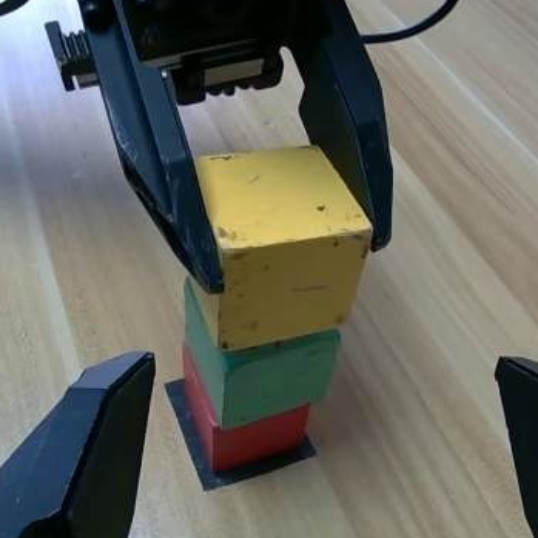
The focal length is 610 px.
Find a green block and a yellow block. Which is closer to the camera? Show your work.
Green block: pixel (255, 384), depth ≈ 19.6 cm
Yellow block: pixel (292, 230), depth ≈ 15.7 cm
Compare the depths: 15.7 < 19.6
Answer: yellow block
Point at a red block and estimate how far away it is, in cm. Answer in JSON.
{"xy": [230, 447], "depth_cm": 23.5}
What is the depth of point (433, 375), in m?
0.287
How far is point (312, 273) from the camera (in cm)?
16.5
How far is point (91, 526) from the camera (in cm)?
8.9
